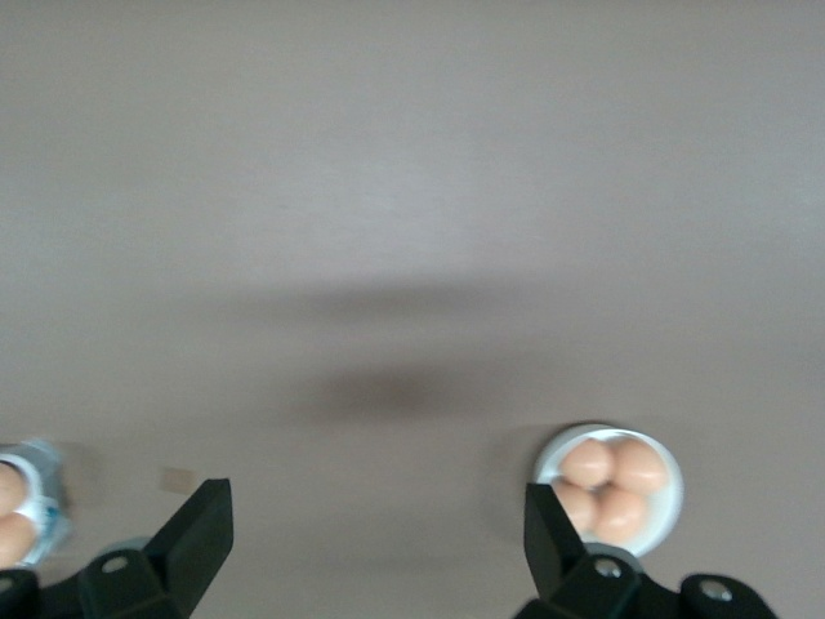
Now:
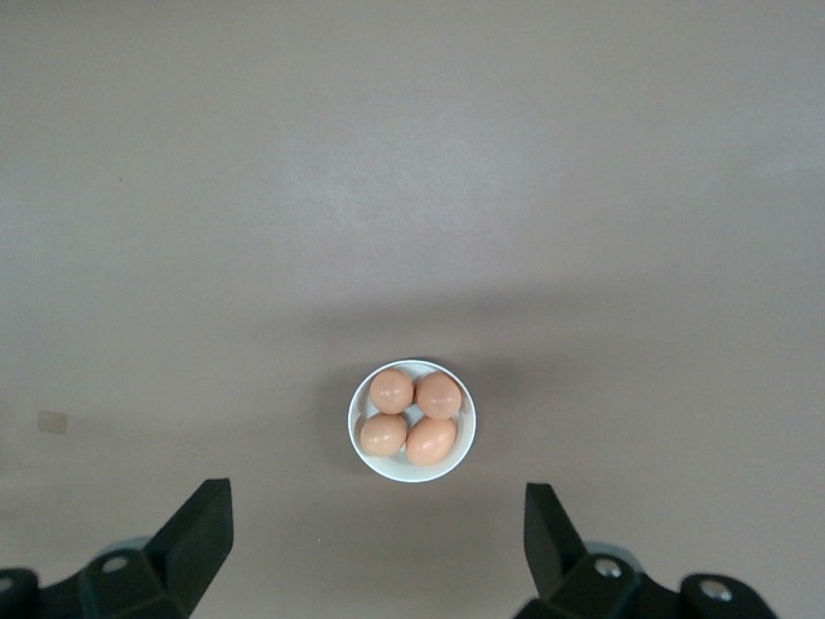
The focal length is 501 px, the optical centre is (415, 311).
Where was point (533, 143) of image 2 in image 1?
[740, 195]
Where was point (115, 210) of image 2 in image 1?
[273, 241]
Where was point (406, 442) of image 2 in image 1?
[590, 516]
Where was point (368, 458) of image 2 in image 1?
hidden
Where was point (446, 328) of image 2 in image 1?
[630, 388]
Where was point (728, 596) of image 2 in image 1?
on the gripper
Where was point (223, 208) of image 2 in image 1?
[399, 245]
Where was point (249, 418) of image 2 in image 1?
[404, 481]
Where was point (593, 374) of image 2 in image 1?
[777, 443]
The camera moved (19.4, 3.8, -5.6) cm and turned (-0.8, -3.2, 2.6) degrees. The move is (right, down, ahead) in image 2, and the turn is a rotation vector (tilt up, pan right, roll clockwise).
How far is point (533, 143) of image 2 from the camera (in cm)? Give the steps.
Same point in image 1: (740, 195)
Lens distortion: small
With the camera's turn undone = (740, 195) rotated by (0.8, 3.2, -2.6) degrees = (776, 167)
Shift in x = 776 - 533 = 243 px
Pixels from centre = 776 - 415 = 361 px
Depth = (focal length * move right - pixels from centre * move ahead) / shift = (501 * 19.4 - 361 * (-5.6)) / 243 = (9719.4 - (-2021.6)) / 243 = 11741 / 243 = 48.3 cm
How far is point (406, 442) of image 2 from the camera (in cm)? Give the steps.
Same point in image 1: (590, 516)
Lens distortion: small
With the camera's turn undone = (590, 516) rotated by (0.8, 3.2, -2.6) degrees = (630, 503)
Shift in x = 630 - 406 = 224 px
Pixels from centre = 630 - 415 = 215 px
Depth = (focal length * move right - pixels from centre * move ahead) / shift = (501 * 19.4 - 215 * (-5.6)) / 224 = (9719.4 - (-1204)) / 224 = 10923.4 / 224 = 48.8 cm
